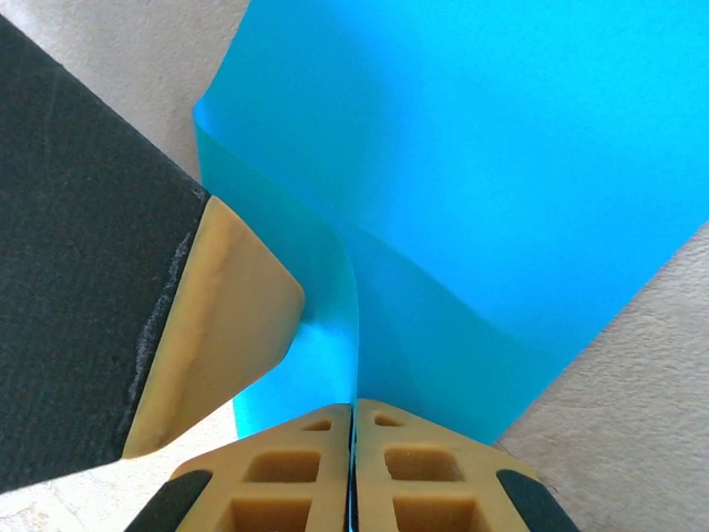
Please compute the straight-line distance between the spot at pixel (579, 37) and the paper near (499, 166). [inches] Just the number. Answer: 0.9
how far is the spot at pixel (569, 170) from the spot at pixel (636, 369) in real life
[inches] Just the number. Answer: 1.4
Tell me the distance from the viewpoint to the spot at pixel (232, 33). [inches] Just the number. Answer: 4.0
